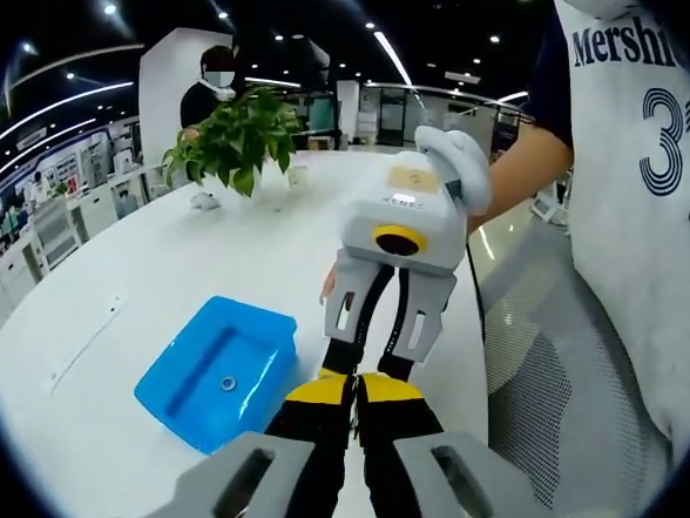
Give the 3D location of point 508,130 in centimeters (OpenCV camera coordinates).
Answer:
(396.6, -317.1, 449.0)

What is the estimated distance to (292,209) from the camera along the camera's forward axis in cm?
66.5

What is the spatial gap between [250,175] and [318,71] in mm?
1554

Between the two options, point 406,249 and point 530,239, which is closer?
point 406,249

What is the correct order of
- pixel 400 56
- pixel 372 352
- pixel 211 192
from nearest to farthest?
pixel 372 352
pixel 211 192
pixel 400 56

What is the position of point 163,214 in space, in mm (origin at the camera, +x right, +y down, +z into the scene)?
(-635, -159, 689)

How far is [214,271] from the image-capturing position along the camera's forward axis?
413mm

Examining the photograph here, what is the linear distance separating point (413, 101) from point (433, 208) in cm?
673.6

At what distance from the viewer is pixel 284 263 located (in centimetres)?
43.8

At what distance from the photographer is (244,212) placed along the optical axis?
2.170 feet

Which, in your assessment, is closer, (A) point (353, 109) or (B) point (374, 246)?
(B) point (374, 246)

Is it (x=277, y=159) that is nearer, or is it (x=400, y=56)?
(x=277, y=159)

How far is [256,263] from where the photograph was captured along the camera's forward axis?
436 mm

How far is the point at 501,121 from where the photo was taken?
176.75 inches

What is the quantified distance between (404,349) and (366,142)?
22.369ft

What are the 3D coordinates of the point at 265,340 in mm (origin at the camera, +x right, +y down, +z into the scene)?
(-97, 98, 279)

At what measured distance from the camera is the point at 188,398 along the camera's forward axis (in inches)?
7.95

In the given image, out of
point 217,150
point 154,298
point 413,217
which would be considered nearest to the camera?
point 413,217

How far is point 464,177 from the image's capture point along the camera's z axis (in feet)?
0.374

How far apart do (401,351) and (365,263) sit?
0.064 metres

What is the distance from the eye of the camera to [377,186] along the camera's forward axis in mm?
116

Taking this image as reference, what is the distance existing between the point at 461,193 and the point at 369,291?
88mm

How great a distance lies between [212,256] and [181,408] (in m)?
0.327
